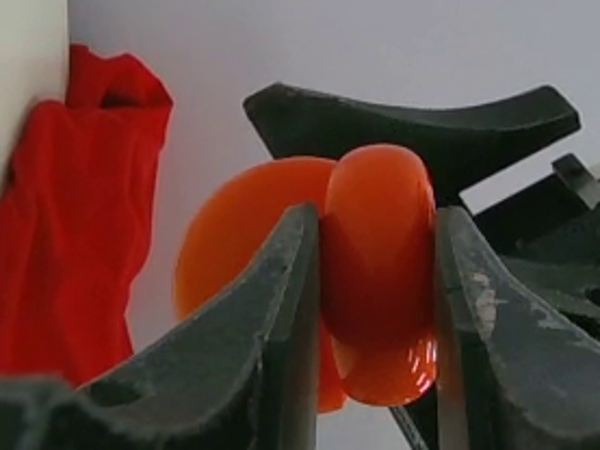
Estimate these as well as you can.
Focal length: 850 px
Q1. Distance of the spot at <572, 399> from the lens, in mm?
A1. 71mm.

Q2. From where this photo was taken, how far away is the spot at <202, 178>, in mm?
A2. 788mm.

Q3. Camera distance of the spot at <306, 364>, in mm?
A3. 121mm.

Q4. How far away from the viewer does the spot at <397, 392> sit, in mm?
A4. 152mm.

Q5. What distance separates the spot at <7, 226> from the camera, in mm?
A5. 493mm.

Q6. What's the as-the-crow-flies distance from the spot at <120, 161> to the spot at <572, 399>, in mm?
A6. 528mm.

